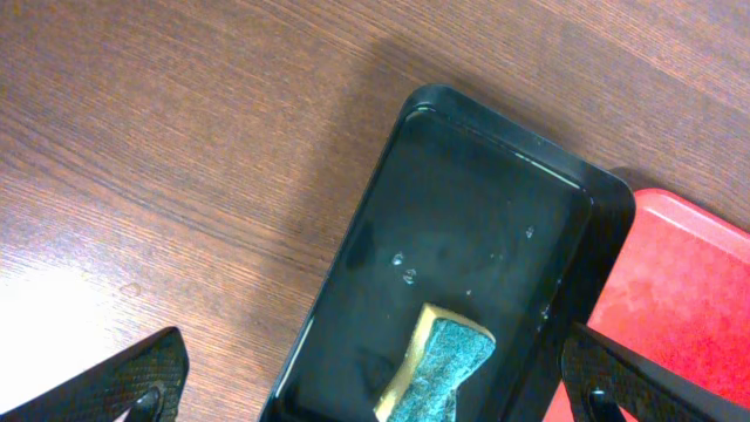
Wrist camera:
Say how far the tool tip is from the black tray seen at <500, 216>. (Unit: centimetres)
22.8
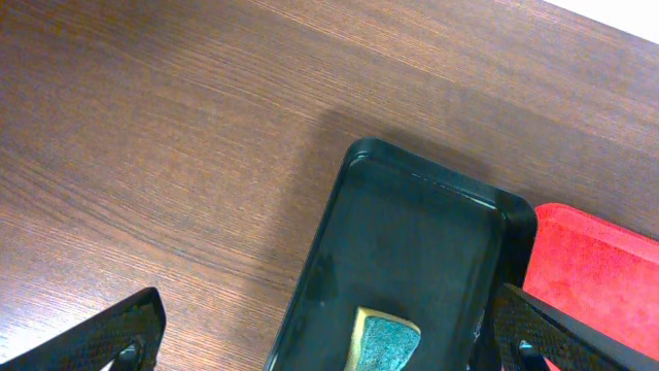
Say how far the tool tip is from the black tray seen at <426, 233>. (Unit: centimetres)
25.6
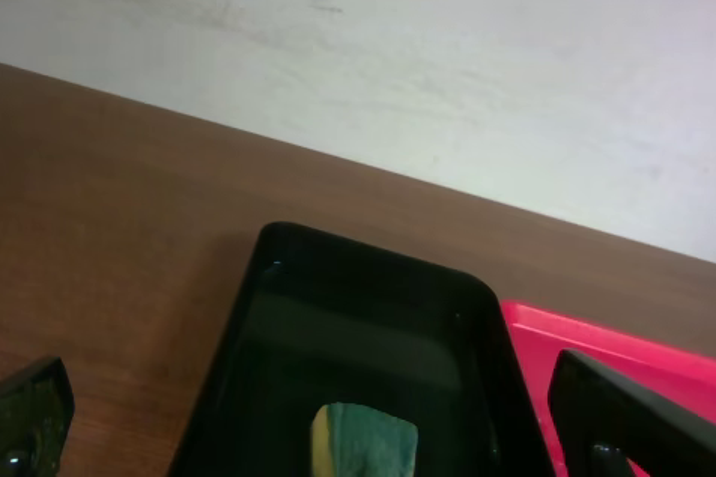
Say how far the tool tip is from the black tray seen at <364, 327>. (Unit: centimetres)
28.1
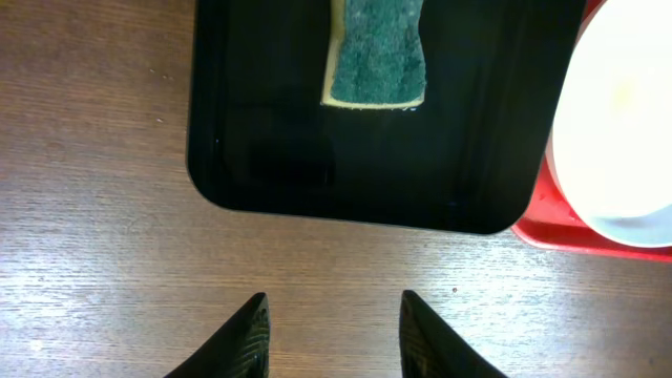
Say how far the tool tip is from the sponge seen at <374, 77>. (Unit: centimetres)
12.3
